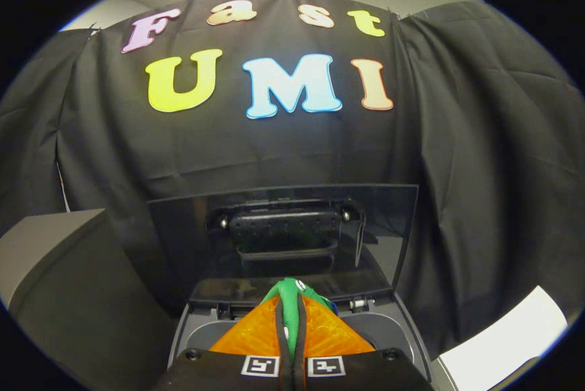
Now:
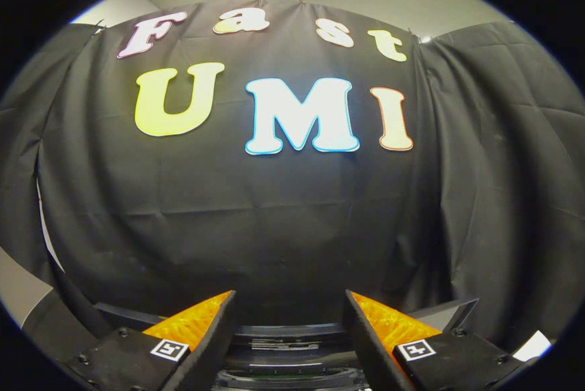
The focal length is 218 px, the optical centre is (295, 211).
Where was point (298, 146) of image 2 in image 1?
[290, 109]
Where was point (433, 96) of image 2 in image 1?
[412, 64]
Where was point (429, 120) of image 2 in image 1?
[408, 84]
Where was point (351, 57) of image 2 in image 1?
[332, 36]
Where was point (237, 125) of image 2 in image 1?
[238, 97]
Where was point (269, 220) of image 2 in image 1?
[270, 171]
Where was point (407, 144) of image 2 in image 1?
[388, 104]
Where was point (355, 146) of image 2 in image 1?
[339, 106]
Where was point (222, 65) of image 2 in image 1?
[220, 51]
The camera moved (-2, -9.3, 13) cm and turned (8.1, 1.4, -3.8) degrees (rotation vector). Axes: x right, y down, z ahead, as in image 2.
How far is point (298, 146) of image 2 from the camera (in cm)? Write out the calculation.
Same point in image 1: (290, 109)
Lens distortion: too large to triangulate
Estimated depth ≈ 64.6 cm
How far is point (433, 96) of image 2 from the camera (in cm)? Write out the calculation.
Same point in image 1: (412, 64)
Lens distortion: too large to triangulate
Estimated depth ≈ 70.1 cm
